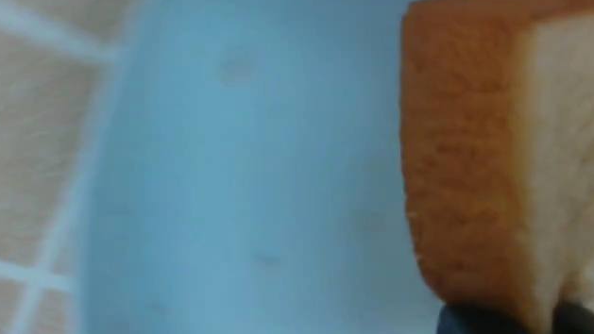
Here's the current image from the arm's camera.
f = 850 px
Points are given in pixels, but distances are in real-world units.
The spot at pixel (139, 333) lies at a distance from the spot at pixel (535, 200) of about 8.1cm.
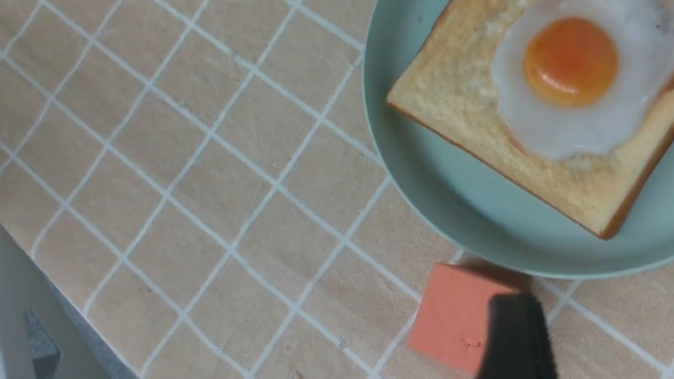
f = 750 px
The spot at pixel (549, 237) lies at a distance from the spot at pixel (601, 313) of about 3.7cm.
